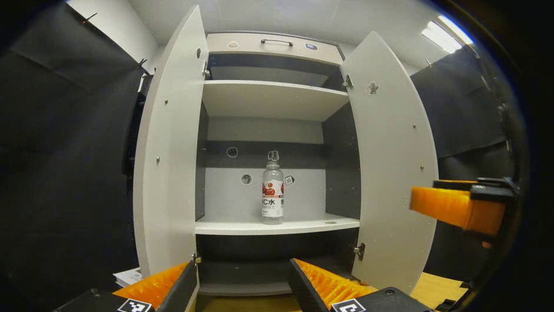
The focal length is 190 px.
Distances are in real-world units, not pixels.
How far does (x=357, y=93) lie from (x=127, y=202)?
123.4 cm

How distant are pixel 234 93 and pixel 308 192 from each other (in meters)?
0.499

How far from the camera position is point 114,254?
1.842ft

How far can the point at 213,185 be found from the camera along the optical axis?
66.7cm

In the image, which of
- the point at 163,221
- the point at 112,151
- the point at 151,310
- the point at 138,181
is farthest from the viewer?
the point at 112,151

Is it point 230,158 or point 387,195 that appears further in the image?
point 230,158

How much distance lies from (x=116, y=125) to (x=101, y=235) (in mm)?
690

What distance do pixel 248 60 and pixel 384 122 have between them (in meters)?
0.500

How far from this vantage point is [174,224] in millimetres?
250

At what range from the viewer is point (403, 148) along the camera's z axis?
0.363 m

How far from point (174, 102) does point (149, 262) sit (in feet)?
0.872

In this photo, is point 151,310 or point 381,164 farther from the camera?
point 381,164

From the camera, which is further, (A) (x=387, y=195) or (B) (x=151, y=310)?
(A) (x=387, y=195)

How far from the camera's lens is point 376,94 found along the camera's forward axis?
1.453 ft

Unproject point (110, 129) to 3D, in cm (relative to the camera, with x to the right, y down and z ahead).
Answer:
(-87.3, -20.2, 72.2)

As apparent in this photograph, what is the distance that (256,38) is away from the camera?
571mm

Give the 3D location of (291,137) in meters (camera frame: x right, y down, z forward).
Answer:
(0.059, -0.085, 0.764)

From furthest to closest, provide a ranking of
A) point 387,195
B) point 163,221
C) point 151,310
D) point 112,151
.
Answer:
point 112,151 → point 387,195 → point 163,221 → point 151,310

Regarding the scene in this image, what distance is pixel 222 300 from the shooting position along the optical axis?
435 mm

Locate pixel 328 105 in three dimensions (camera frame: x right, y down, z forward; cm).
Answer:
(18.7, -20.7, 63.9)

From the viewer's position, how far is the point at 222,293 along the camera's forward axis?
37.8cm

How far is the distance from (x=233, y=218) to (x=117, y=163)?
74.6cm

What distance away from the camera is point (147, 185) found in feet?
0.562
